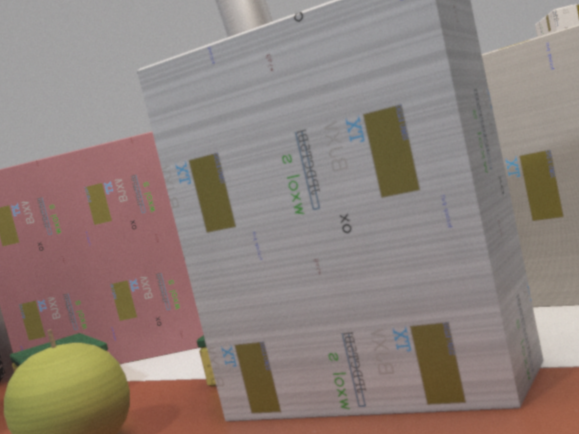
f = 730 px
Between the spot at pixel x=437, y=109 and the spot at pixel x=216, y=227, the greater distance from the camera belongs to the spot at pixel x=216, y=227.
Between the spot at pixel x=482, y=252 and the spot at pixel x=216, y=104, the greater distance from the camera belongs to the spot at pixel x=216, y=104.
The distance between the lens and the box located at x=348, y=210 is 34.4 cm.
